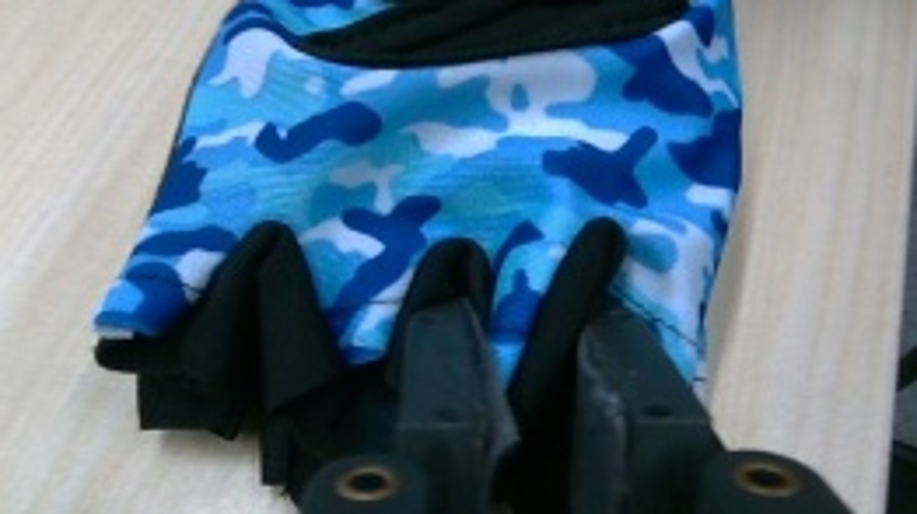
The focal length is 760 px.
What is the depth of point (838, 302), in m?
0.12
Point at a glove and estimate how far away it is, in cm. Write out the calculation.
Position in the image: (467, 78)
Endpoints: (176, 145), (735, 177)
Apparent span = sqrt((735 - 176)**2 + (177 - 145)**2) = 560 px
True span ~ 8.2 cm
Depth = focal length * true span / apparent span = 760 * 8.2 / 560 = 11.1 cm
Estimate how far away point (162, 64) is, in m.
0.15
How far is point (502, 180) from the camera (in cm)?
11.3
